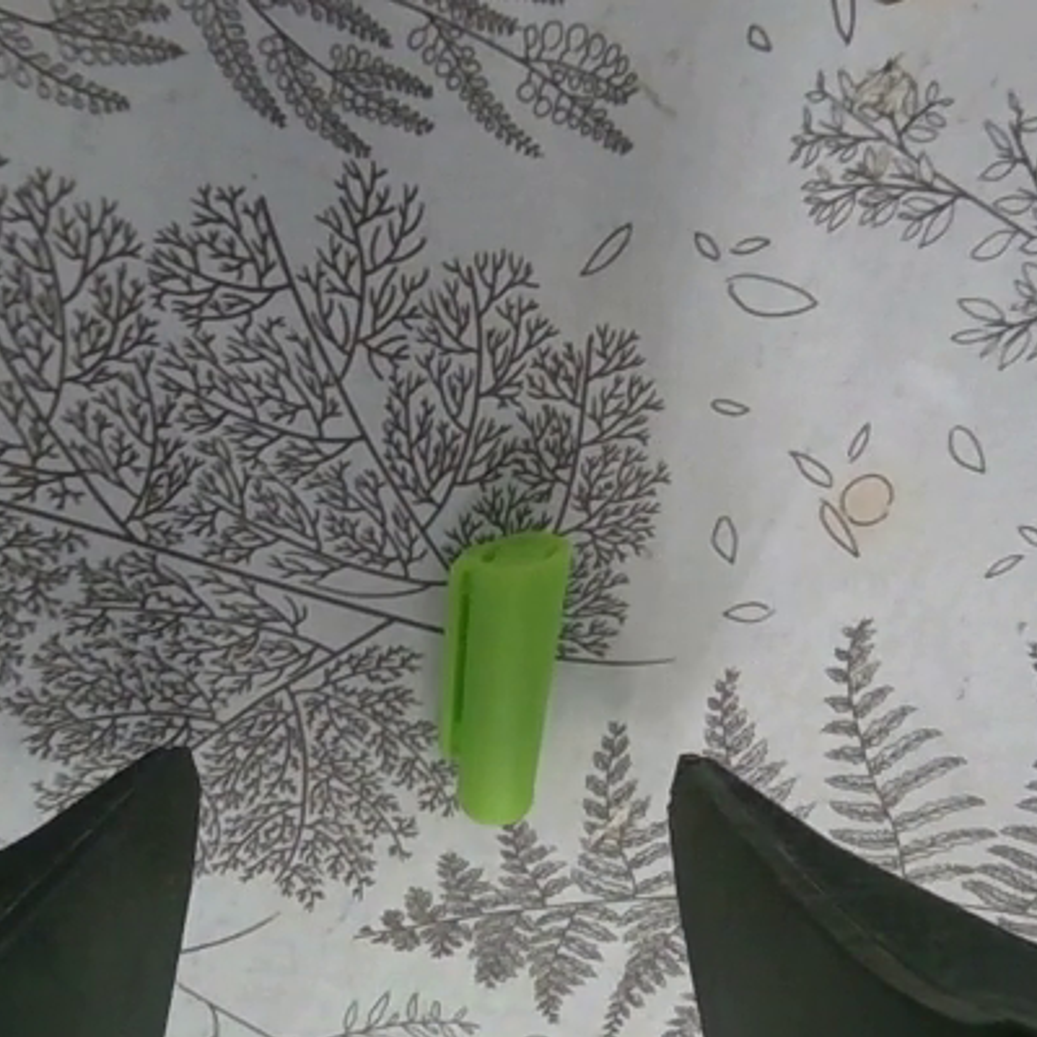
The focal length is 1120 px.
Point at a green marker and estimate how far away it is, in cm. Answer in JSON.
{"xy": [514, 571], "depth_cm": 13.6}
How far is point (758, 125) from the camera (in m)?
0.122
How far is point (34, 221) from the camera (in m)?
0.120
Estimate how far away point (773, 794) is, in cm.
17.1
